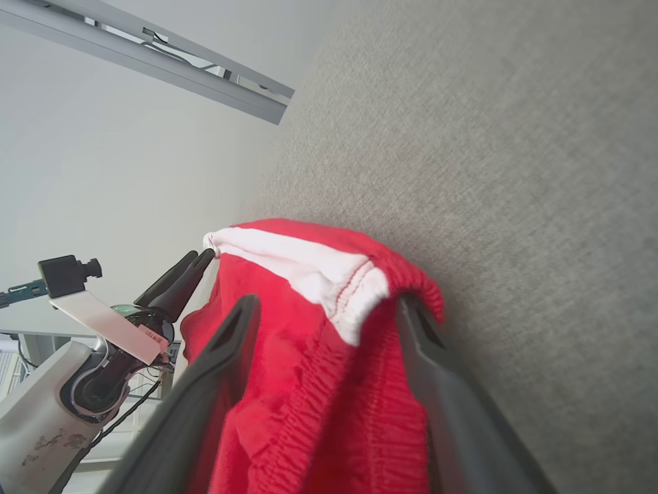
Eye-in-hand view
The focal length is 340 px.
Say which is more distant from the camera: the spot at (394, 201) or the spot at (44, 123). The spot at (44, 123).
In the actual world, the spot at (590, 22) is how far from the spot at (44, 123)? 73.7 cm.
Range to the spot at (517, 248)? 9.8 cm.
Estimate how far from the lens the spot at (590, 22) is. 9.4 cm.
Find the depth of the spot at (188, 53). 50.4 cm.
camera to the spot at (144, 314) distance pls 29.8 cm.
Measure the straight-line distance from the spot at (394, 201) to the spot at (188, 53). 51.6 cm.
